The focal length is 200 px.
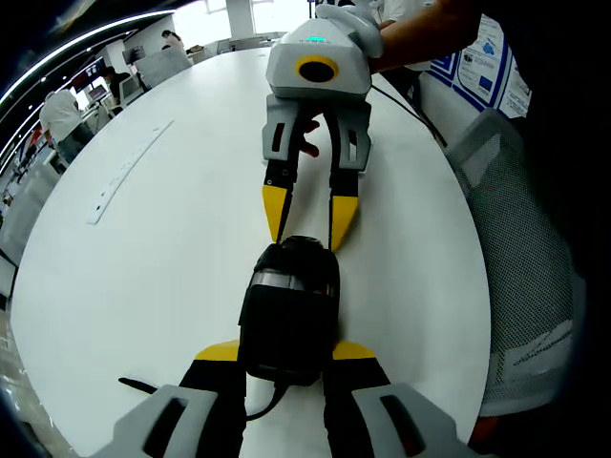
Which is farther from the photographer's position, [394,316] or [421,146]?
[421,146]

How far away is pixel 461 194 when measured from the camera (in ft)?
0.745

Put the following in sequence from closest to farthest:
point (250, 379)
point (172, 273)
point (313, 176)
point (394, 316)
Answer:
point (250, 379) → point (394, 316) → point (172, 273) → point (313, 176)

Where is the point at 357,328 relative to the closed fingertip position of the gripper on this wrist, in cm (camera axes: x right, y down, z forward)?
(5.0, 1.4, 3.8)

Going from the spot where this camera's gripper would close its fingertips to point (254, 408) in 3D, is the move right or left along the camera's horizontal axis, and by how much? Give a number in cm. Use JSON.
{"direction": "left", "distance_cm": 3.6}

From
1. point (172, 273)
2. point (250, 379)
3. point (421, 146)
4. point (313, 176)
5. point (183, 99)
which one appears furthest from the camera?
point (183, 99)

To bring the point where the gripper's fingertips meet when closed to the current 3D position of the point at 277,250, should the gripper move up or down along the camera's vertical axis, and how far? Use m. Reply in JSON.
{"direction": "up", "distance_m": 0.055}

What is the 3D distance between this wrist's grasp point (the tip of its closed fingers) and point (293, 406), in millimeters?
74

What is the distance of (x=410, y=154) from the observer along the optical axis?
26.5 cm

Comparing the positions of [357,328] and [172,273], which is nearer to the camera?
[357,328]

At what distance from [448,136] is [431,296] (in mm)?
2295

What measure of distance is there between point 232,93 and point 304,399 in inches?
24.16

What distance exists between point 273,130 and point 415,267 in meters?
0.186

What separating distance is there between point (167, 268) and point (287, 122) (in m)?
0.184

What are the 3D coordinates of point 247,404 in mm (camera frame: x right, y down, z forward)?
(-38, 133, 124)

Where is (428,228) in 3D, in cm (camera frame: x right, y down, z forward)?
(15.6, -1.6, 19.8)

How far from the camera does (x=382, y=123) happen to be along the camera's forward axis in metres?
0.310

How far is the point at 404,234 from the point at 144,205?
0.334m

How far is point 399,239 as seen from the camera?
7.57 inches

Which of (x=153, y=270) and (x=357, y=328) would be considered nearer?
(x=357, y=328)

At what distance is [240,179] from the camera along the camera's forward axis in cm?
23.6

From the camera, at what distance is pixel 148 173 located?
26.2 centimetres

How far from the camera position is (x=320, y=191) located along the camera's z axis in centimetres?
22.3

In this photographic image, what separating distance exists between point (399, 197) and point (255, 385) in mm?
249

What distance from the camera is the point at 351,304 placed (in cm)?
16.4

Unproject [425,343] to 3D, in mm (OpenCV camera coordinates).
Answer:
(121, 94, 141)

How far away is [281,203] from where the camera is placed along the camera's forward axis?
6.61 inches
